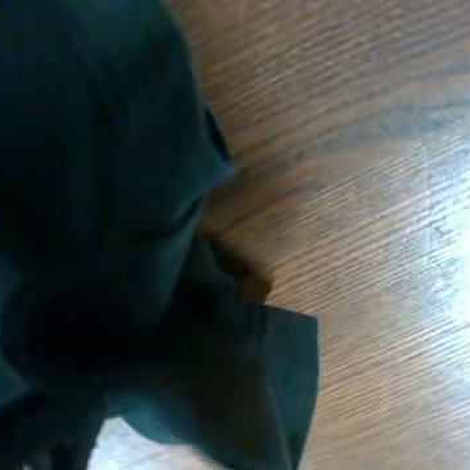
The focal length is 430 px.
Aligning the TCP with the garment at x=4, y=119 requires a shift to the left.
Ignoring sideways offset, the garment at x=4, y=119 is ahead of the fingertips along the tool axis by 3.8 centimetres.
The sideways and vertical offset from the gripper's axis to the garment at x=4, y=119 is 7.4 centimetres to the left and 5.3 centimetres up.
